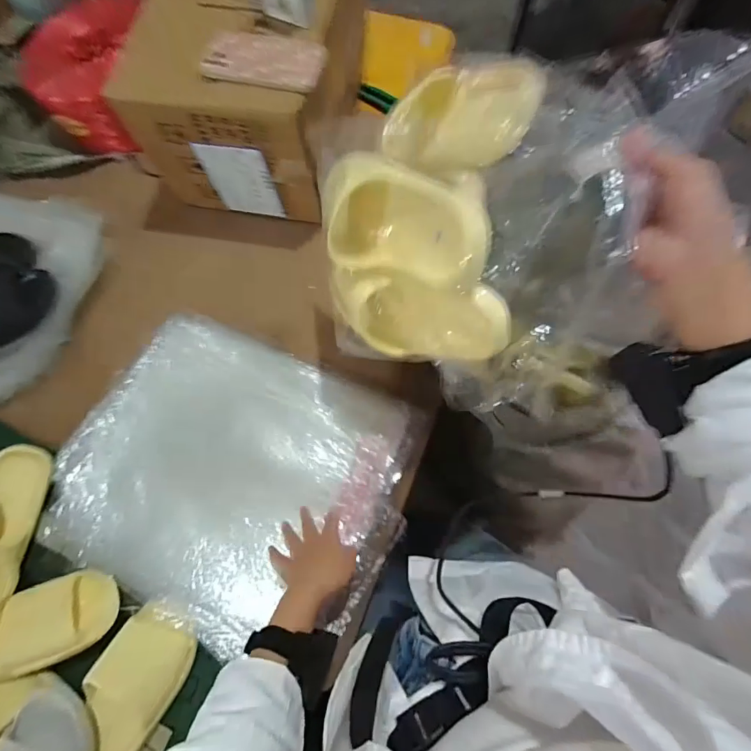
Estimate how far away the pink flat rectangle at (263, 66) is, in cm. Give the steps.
Edge pixels: (206, 50), (323, 68)
True size ≈ 15.9 cm
Size in the image = √((323 − 206)² + (68 − 50)²) = 118 px
Focal length ≈ 430 px
Distance from the camera = focal length × true size ÷ size in the image = 430 × 15.9 ÷ 118 = 57.9 cm
